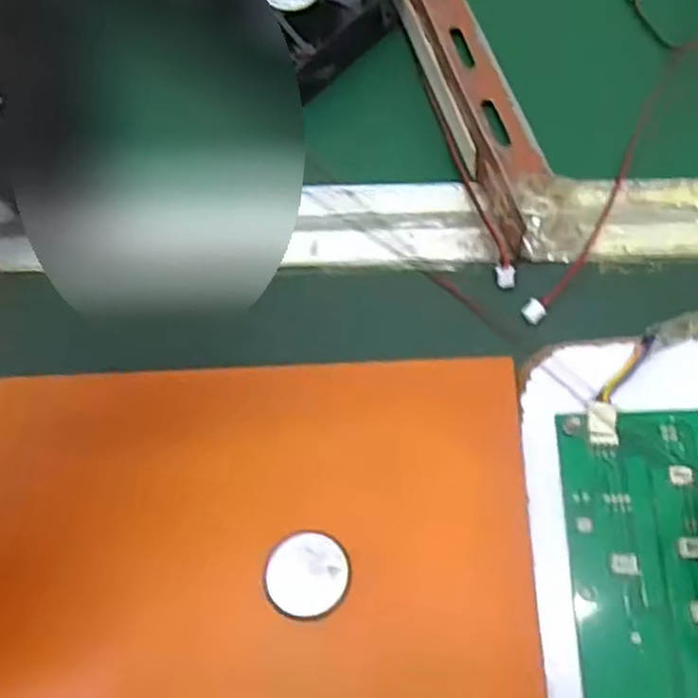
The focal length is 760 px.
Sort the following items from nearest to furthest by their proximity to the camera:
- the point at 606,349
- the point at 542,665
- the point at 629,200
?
the point at 542,665 → the point at 606,349 → the point at 629,200

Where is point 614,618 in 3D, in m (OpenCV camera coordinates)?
(0.095, 0.096, 0.260)

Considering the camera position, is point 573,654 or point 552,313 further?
point 552,313

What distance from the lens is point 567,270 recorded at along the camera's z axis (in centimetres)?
33.4

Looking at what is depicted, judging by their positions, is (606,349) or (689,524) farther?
(606,349)

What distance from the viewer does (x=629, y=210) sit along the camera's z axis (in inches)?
13.51

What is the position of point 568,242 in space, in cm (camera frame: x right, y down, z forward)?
(10.2, -4.9, 33.7)

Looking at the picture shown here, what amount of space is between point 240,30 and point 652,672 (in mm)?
332

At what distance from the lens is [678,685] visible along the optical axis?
24.8cm

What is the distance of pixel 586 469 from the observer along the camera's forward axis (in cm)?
28.0

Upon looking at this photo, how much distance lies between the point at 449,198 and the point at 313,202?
0.064 meters

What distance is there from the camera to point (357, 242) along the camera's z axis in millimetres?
347

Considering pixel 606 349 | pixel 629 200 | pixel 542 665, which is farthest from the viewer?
pixel 629 200

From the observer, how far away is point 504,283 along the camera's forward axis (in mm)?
331

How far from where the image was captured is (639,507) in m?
0.272

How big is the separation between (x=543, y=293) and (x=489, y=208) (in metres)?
0.048

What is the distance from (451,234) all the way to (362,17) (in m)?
0.133

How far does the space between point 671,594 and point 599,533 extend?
3.2 centimetres

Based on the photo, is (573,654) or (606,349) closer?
(573,654)

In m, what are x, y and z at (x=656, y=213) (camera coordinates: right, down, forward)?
(0.147, -0.064, 0.342)

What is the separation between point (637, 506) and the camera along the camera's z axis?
0.273m

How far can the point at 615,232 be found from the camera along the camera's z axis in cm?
33.9

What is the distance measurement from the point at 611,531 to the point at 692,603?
0.037 metres
